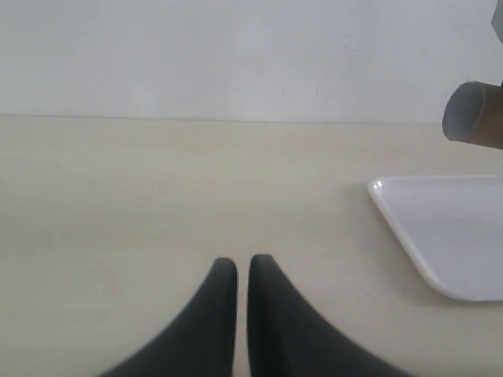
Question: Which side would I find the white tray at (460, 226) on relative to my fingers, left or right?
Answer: right

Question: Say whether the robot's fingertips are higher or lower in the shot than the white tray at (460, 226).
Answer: lower

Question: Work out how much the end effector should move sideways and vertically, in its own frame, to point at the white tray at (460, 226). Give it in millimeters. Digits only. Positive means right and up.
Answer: [223, -120]

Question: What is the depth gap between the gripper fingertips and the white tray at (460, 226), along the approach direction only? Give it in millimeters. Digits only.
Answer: 309

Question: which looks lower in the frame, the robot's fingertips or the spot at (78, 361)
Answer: the spot at (78, 361)

